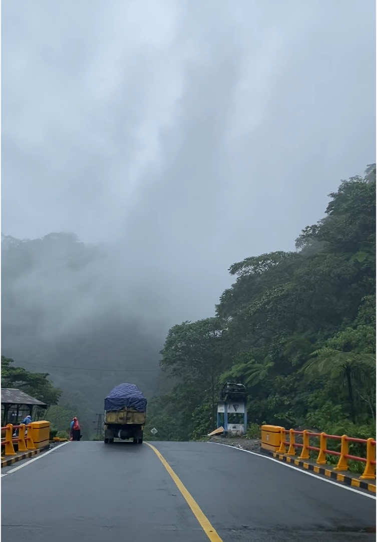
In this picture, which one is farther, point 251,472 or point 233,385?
point 233,385

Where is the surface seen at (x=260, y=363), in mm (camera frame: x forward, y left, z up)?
(45719, -5661, -7303)

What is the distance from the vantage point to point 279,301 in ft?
141

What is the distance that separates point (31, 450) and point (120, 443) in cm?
705

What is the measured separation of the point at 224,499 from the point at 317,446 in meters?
16.3

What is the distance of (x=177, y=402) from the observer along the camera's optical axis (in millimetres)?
59750

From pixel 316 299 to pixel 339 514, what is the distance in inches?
1291

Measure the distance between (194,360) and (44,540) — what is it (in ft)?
172

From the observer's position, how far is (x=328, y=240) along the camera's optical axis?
1656 inches

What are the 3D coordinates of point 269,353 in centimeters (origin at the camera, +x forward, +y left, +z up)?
(4372, -613, -626)

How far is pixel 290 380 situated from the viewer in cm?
3928

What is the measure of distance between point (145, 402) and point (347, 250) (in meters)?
22.0

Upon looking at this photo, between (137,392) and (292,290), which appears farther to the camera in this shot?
(292,290)

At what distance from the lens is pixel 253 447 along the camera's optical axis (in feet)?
84.0

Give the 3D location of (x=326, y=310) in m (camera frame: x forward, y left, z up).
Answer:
(41.34, -9.88, -2.81)

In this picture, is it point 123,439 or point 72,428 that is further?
point 72,428

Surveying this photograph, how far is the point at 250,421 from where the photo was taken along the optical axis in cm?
4278

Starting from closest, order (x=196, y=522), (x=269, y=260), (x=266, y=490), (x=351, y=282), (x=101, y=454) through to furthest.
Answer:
(x=196, y=522) → (x=266, y=490) → (x=101, y=454) → (x=351, y=282) → (x=269, y=260)

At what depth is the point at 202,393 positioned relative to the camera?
5859cm

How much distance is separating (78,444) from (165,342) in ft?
111

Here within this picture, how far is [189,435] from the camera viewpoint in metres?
54.8

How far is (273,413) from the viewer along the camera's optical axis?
41281mm

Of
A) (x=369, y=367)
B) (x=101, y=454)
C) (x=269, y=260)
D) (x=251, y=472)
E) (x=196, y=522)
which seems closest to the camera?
(x=196, y=522)
